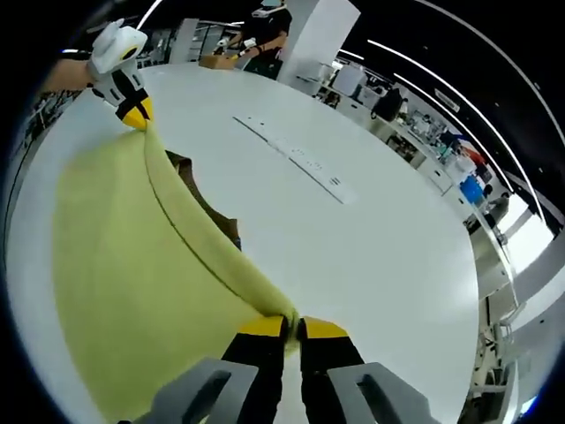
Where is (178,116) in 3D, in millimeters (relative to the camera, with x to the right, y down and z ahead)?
(-223, -228, 275)

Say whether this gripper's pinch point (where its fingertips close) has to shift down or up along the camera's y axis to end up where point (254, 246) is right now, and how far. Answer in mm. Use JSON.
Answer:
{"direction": "up", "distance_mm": 39}

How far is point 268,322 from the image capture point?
0.308 feet

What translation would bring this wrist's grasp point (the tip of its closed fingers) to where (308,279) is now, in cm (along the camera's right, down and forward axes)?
(0.6, -0.9, 4.2)

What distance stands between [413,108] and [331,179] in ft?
20.867

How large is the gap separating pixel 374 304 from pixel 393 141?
4661mm

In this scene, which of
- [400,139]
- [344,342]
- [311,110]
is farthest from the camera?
[400,139]

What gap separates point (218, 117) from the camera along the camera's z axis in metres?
0.312

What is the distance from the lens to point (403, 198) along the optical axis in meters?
0.377

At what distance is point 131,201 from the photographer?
5.25 inches

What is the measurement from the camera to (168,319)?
96 mm

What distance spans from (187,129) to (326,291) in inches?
12.76

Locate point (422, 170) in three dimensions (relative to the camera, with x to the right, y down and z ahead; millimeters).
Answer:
(1399, -621, 1545)

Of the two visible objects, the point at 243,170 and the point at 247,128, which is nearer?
the point at 243,170

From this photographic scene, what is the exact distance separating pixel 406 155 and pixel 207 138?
466.6 centimetres

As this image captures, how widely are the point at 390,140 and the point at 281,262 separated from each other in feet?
15.387

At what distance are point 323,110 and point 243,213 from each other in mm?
651

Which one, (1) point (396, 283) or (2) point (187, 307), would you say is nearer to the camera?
(2) point (187, 307)

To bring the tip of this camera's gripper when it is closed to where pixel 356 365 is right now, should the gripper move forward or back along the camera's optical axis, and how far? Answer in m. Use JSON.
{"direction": "back", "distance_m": 0.071}

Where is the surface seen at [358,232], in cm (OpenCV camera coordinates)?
(9.1, 0.4, 23.7)

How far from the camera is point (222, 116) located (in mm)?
320

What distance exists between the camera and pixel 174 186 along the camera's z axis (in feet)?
0.505

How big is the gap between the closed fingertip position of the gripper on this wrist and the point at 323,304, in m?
0.039

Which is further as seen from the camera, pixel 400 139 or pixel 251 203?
pixel 400 139

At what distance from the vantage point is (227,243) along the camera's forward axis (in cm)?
13.6

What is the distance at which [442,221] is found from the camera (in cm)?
42.7

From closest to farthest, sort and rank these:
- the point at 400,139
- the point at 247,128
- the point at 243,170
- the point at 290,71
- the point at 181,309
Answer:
1. the point at 181,309
2. the point at 243,170
3. the point at 247,128
4. the point at 290,71
5. the point at 400,139
